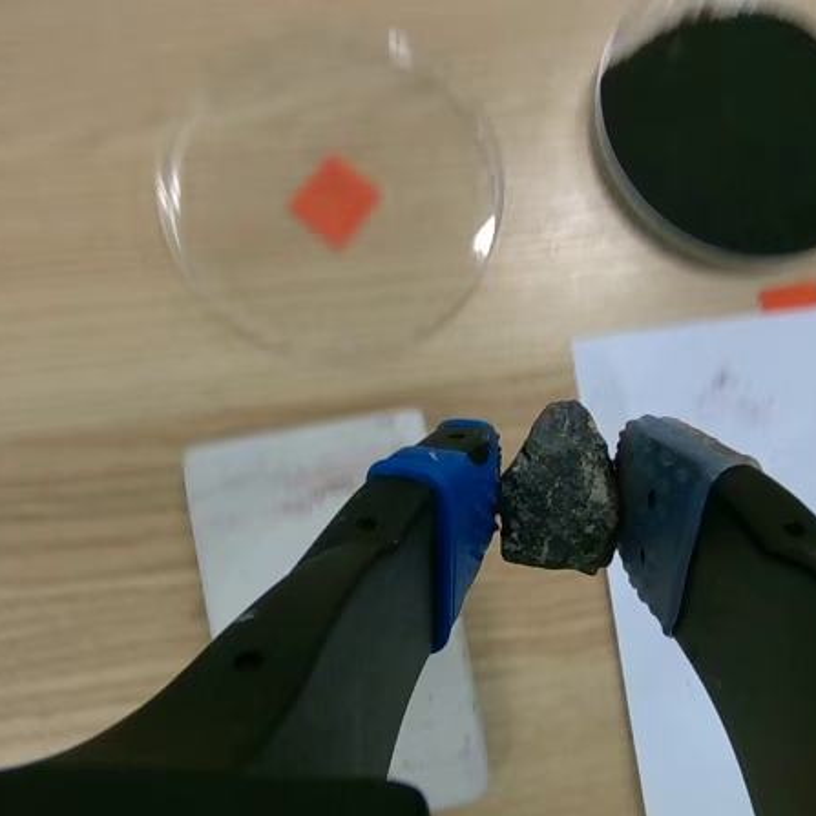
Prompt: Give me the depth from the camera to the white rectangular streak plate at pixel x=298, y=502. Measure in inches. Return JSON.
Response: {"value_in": 6.9}

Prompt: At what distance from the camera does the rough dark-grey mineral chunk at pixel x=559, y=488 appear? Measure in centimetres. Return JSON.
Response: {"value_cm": 12.6}

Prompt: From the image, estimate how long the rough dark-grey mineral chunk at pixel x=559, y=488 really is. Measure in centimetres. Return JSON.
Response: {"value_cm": 3.1}

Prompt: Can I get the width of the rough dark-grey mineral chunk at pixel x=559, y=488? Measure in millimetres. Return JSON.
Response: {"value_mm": 21}

